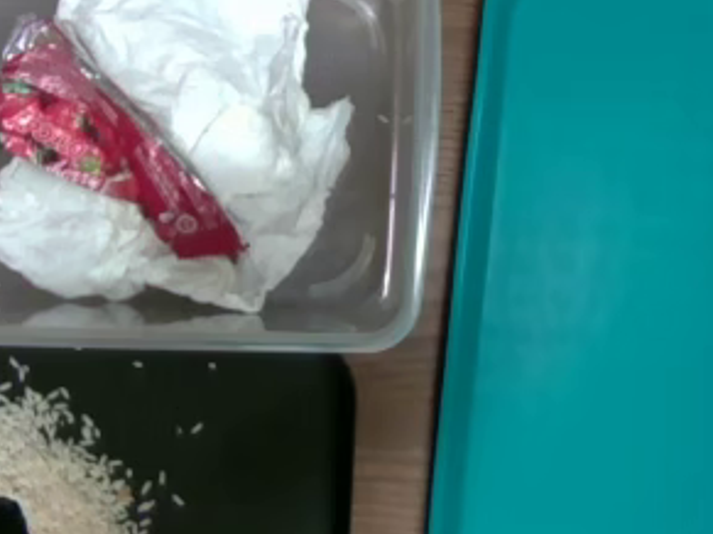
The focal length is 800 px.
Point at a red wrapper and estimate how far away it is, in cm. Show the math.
Position in the image: (40, 109)
Endpoints: (4, 69), (211, 256)
Apparent size = √((211 - 4)² + (256 - 69)²) = 279 px
Actual size ≈ 12.0 cm
Depth = focal length · actual size / apparent size = 800 · 12.0 / 279 = 34.4 cm
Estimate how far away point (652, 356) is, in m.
0.394
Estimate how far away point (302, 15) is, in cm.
37.5
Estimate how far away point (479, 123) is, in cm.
38.1
